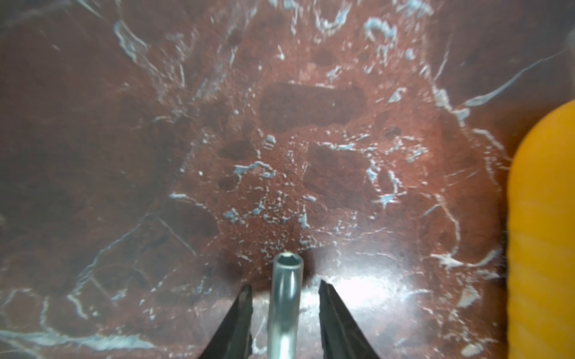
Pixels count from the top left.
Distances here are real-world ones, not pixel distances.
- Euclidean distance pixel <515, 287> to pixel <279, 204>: 132mm
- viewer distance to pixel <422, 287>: 113mm
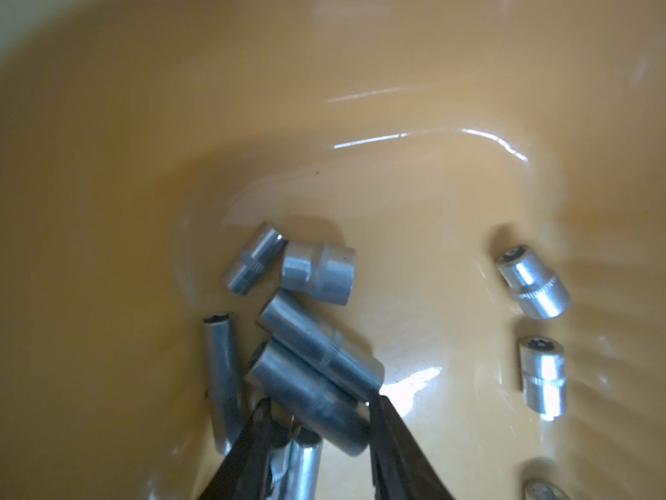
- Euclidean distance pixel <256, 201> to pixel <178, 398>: 67mm
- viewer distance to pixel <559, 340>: 111mm
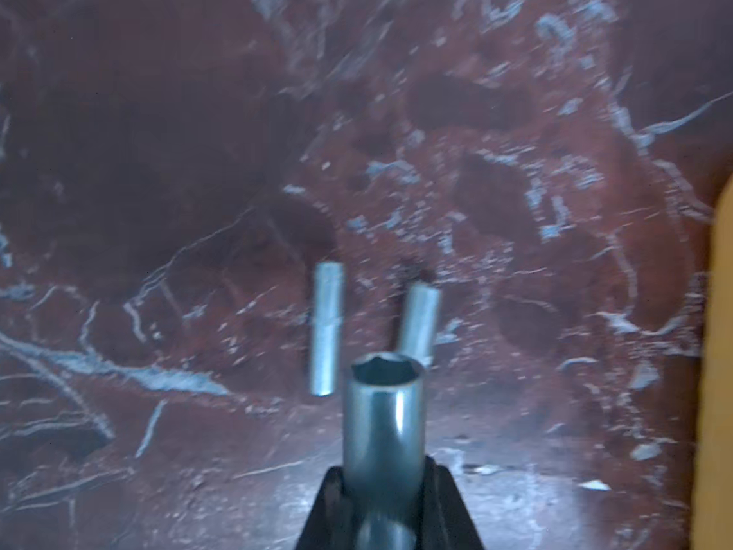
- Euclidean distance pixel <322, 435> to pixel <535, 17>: 182mm
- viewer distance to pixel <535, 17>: 169mm
